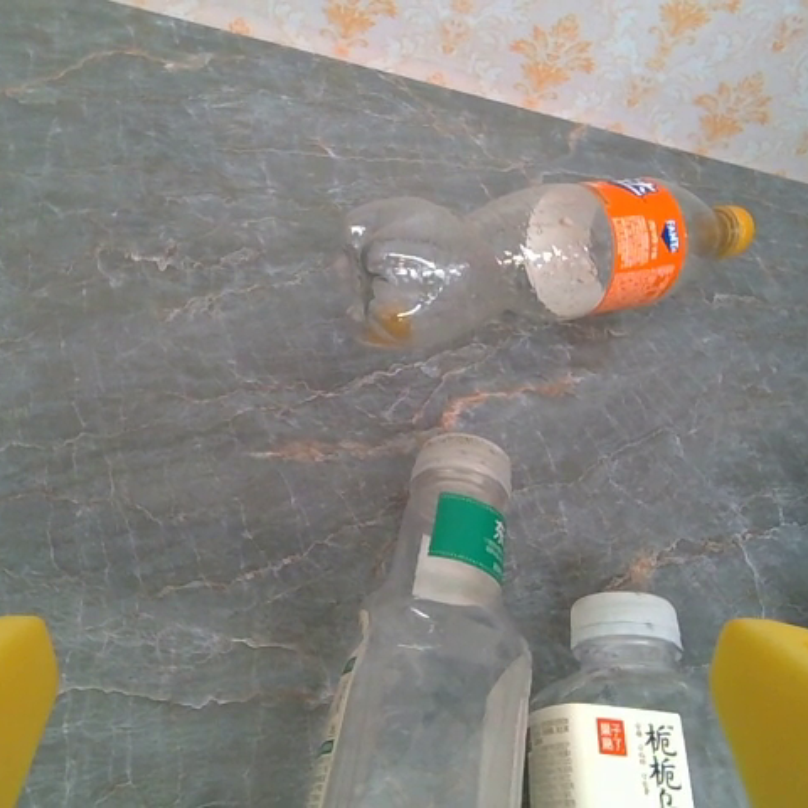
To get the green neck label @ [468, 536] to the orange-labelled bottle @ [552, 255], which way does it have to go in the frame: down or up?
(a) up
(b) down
a
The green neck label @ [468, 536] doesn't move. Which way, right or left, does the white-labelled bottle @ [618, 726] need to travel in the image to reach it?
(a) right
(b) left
b
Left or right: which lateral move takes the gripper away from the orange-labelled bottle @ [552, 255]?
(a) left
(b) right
a
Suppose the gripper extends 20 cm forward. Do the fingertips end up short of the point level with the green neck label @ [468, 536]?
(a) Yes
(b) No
b
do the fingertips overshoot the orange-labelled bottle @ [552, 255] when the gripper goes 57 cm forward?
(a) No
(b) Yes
b
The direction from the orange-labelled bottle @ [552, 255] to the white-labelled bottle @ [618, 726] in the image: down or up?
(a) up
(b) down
b
